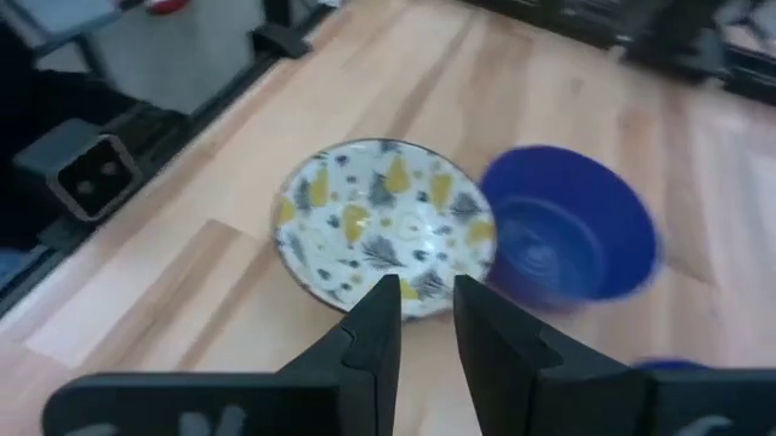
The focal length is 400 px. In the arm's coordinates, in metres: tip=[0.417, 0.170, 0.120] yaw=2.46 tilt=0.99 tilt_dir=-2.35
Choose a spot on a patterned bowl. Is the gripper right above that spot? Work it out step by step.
Patterned bowl: pixel (382, 230)
Going straight down, the gripper lands at: (371, 393)
Offset right in the image ≈ 0.002 m
Offset up in the image ≈ 0.099 m
Image right, in the arm's axes = (cos(yaw), sin(yaw)) = (cos(2.46), sin(2.46)) = (-0.777, 0.630)
Image up, in the arm's axes = (-sin(yaw), cos(yaw)) = (-0.630, -0.777)
Move = offset right × image right + offset up × image up = 0.002 × (-0.777, 0.630) + 0.099 × (-0.630, -0.777) = (-0.064, -0.076) m
Goal = tip + move = (0.417, 0.170) + (-0.064, -0.076) = (0.353, 0.094) m
Length of the move = √((-0.064)² + (-0.076)²) = 0.099 m
Lined up (within 0.02 m)? 0.099 ≥ 0.02, so no
